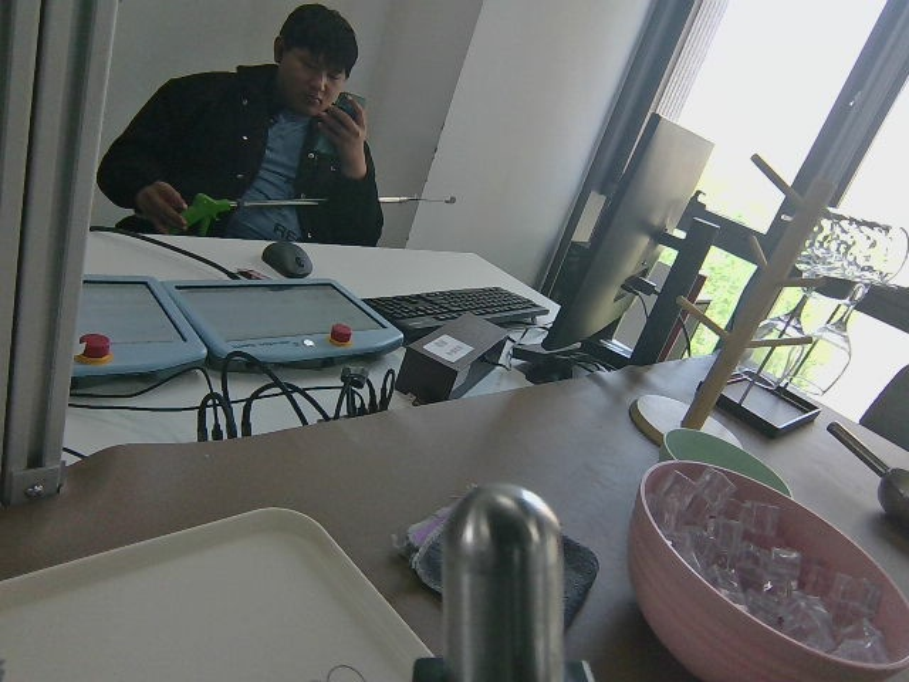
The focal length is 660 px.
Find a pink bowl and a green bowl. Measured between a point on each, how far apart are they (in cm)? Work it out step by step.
Pink bowl: at (717, 640), depth ≈ 39.7 cm
Green bowl: at (683, 444), depth ≈ 70.4 cm
Gap in the image plane ≈ 11.2 cm
Depth gap = 70.4 - 39.7 = 30.7 cm
Total distance = sqrt(gap in the image plane^2 + depth gap^2) = sqrt(11.2^2 + 30.7^2) = 32.7 cm
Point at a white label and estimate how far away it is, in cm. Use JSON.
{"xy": [446, 347], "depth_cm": 93.4}
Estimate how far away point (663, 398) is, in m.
0.906
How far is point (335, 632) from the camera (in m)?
0.396
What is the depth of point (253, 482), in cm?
49.2
